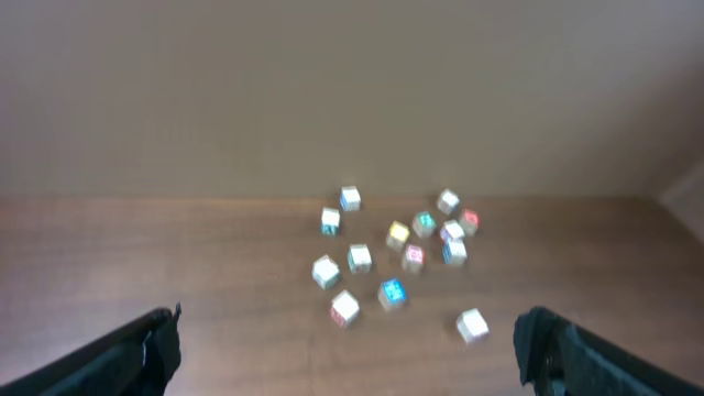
How deep is the cube near (345, 306) relative to the fingertips, in the gripper's pointing direction? [cm]
Approx. 33.0 cm
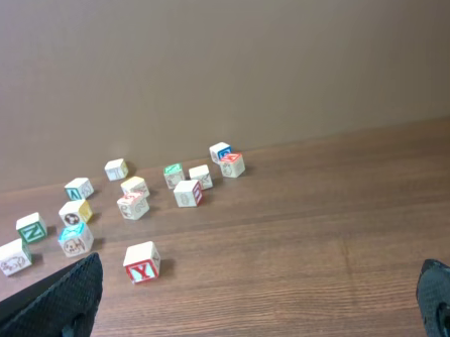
How deep is the cube near (140, 262) relative to the fingertips, in the gripper's pointing direction? [cm]
Approx. 20.5 cm
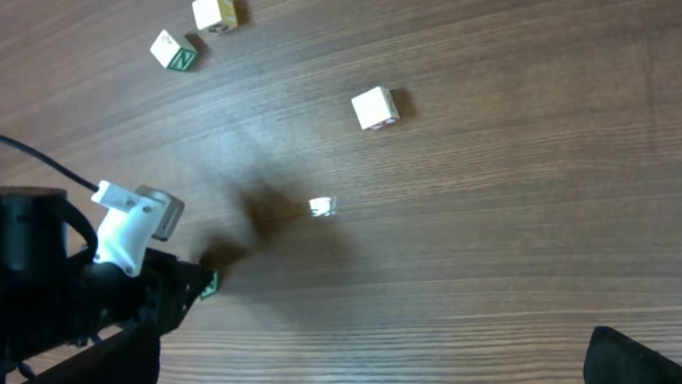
How deep is the cube near (374, 104) relative to the fingertips, in the gripper's pointing direction? [cm]
Approx. 32.6 cm
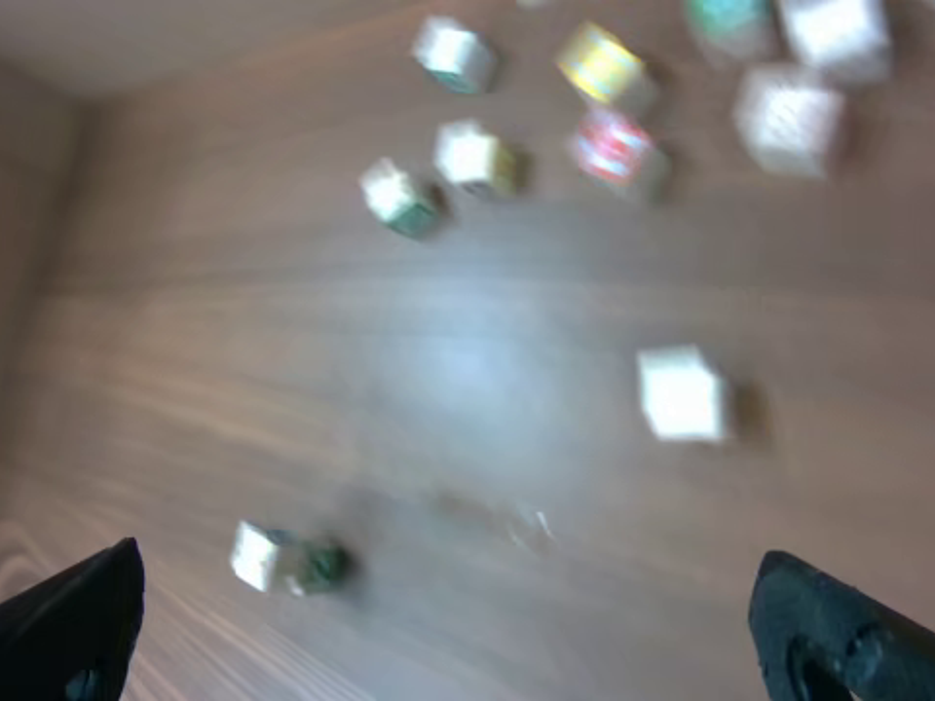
How deep is the cube near (789, 110) relative to the fingertips, in the gripper's pointing direction? [cm]
Approx. 24.5 cm
